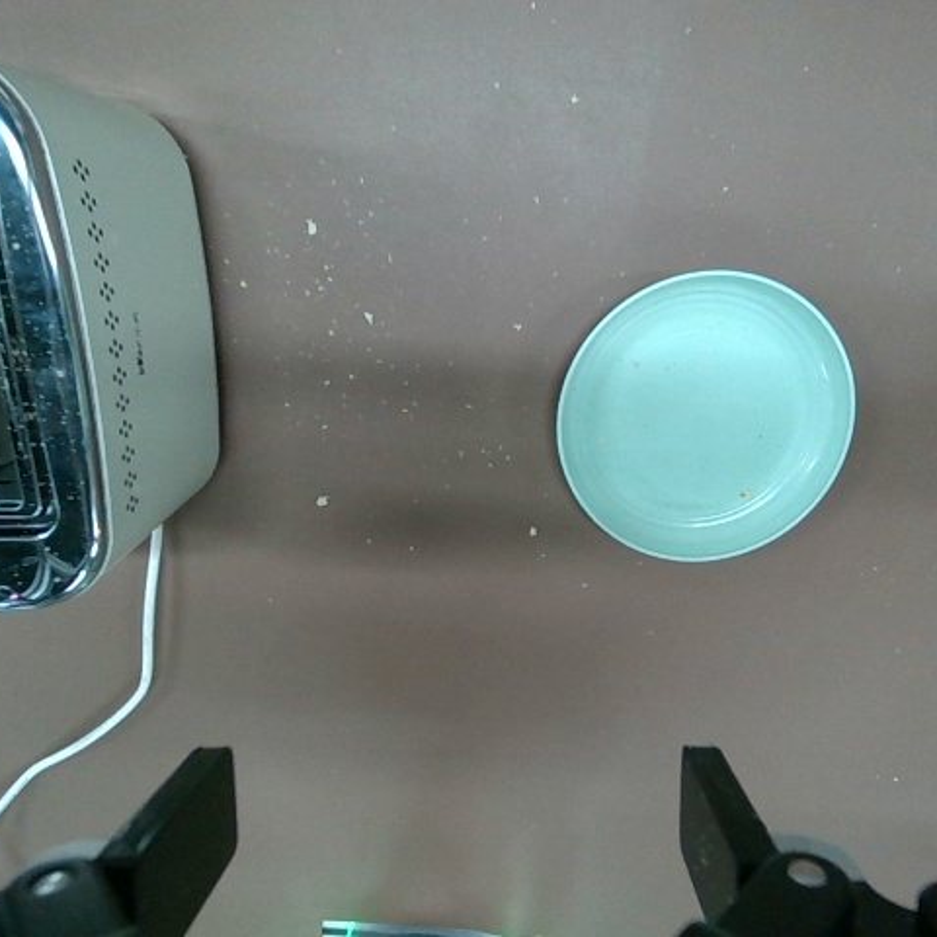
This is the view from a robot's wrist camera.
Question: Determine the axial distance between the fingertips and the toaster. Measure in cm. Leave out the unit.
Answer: 17.2

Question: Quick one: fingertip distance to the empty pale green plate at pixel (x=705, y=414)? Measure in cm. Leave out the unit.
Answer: 39.8

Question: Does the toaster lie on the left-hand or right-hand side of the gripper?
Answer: left

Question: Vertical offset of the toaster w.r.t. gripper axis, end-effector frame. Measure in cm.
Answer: 10.2 up

